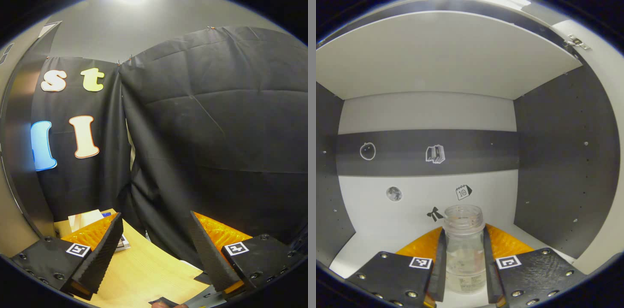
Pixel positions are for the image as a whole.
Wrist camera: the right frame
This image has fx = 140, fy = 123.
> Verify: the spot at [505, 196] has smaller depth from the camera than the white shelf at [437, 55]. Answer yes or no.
no
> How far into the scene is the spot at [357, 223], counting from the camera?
~22.4 cm
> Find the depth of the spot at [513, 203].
~36.5 cm
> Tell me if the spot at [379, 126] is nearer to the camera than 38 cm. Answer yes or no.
yes
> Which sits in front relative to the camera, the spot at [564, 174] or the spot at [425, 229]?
the spot at [564, 174]
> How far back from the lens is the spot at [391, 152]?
~27.1 cm
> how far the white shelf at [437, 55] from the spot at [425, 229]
~43.0 cm
